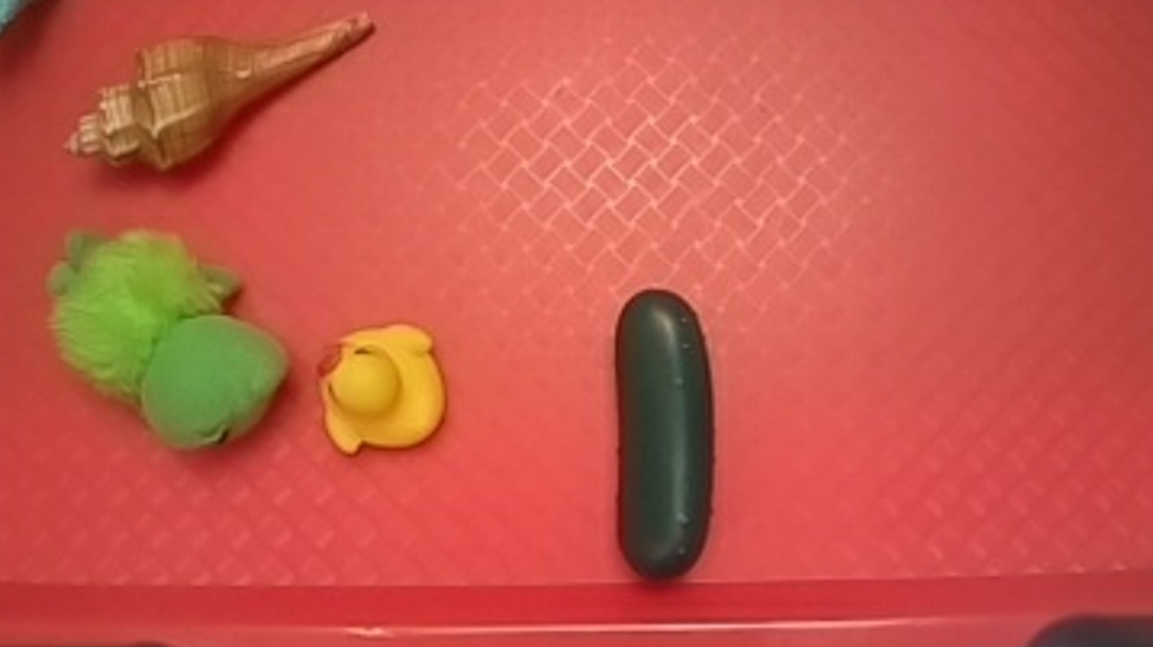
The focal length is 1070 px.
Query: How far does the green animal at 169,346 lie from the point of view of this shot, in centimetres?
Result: 26.5 centimetres or so.
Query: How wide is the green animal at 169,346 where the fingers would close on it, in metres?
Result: 0.041 metres or so.
